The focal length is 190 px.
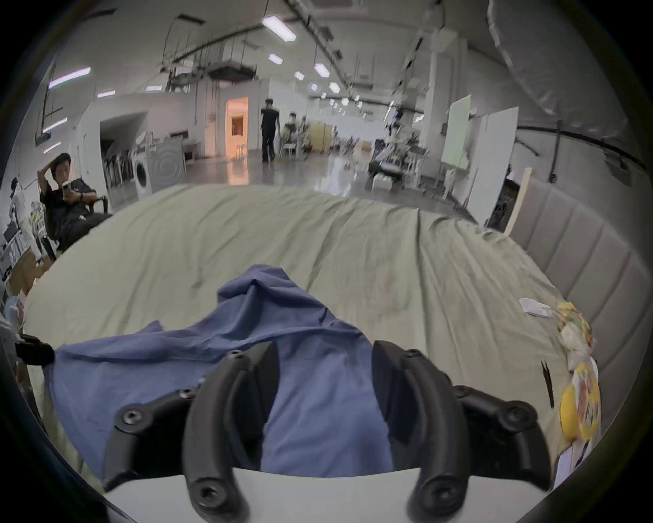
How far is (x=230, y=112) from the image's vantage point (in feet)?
17.046

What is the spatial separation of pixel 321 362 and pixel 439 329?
0.200 m

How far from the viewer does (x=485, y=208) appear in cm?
194.8

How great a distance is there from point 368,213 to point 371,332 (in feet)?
1.509

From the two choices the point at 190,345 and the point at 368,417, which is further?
the point at 190,345

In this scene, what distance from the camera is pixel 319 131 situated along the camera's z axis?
6.036 metres

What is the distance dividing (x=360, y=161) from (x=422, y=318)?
5871 millimetres

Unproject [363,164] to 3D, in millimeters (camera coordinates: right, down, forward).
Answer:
(1025, -2752, 4966)

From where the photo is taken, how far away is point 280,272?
0.317 metres

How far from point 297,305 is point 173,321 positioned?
20.1cm

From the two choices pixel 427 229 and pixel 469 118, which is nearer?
pixel 427 229

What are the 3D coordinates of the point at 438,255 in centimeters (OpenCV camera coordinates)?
(29.1, -1.7, 45.1)

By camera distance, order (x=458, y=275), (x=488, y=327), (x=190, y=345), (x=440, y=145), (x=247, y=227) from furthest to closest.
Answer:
(x=440, y=145) > (x=247, y=227) > (x=458, y=275) > (x=488, y=327) > (x=190, y=345)

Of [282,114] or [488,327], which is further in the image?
[282,114]

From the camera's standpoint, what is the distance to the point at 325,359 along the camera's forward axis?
214 mm

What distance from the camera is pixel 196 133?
5077mm

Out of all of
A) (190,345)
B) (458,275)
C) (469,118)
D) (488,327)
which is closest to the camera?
(190,345)

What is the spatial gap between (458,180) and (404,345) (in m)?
4.068

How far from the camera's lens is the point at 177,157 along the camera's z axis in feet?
5.739

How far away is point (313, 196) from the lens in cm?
72.2

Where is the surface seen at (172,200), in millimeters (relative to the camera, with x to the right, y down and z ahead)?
(-683, -270, 652)

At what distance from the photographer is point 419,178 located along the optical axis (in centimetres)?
337.9

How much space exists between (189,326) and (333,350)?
200 mm
